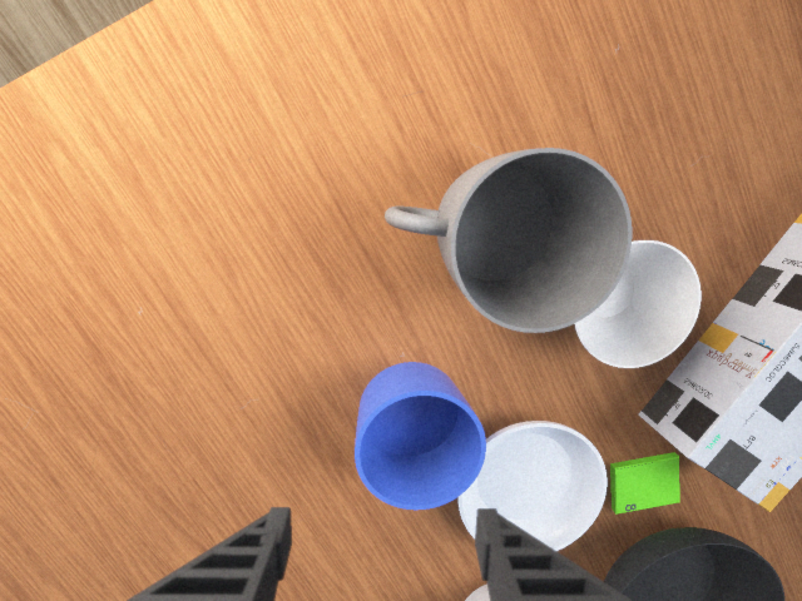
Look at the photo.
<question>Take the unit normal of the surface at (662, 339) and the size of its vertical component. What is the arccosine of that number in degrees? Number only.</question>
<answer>64</answer>
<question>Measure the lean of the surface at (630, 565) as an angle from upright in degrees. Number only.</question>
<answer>10</answer>
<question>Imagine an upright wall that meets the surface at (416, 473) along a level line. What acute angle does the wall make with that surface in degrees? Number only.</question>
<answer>4</answer>
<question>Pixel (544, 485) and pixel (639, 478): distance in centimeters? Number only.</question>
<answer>7.4</answer>
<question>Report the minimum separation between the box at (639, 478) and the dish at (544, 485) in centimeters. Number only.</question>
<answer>1.6</answer>
